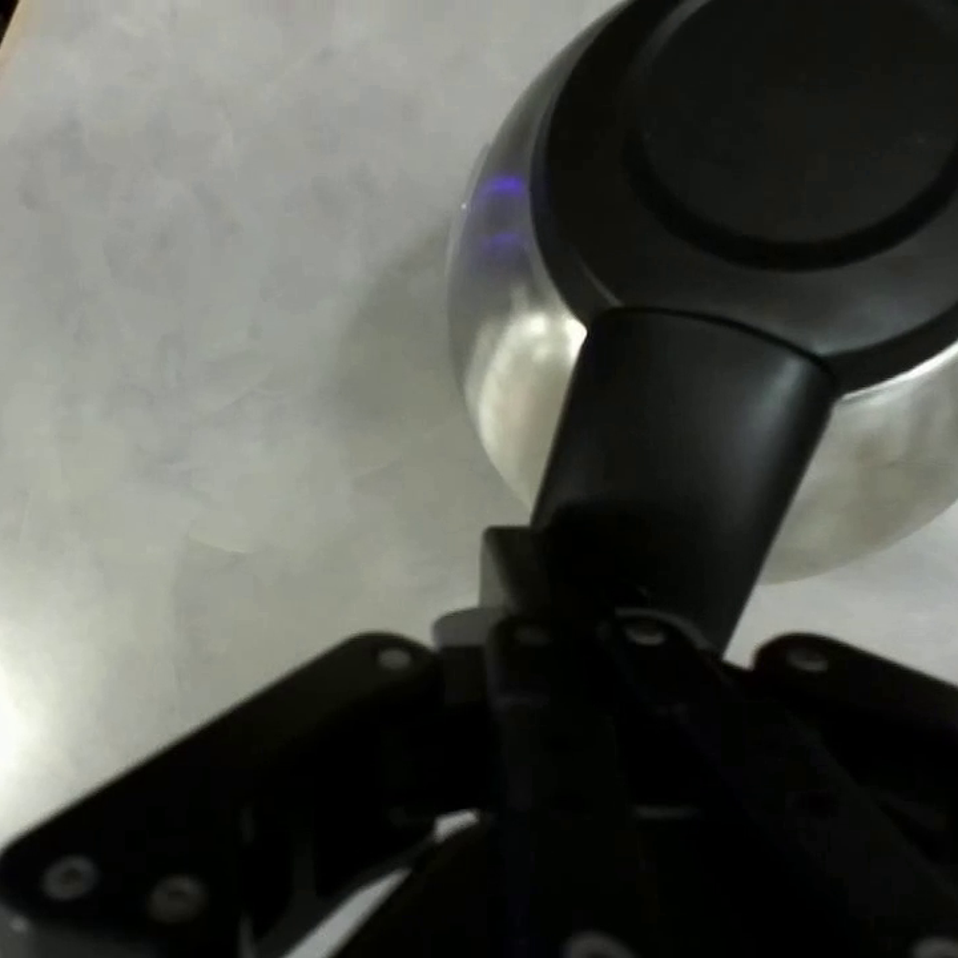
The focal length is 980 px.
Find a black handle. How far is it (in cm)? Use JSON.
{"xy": [699, 403], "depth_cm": 16.4}
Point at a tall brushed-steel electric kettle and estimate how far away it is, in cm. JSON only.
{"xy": [769, 244], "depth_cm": 16.5}
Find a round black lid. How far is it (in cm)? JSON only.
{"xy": [788, 184], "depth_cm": 16.5}
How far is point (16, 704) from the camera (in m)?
0.456
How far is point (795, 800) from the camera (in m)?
0.089
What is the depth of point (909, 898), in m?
0.074
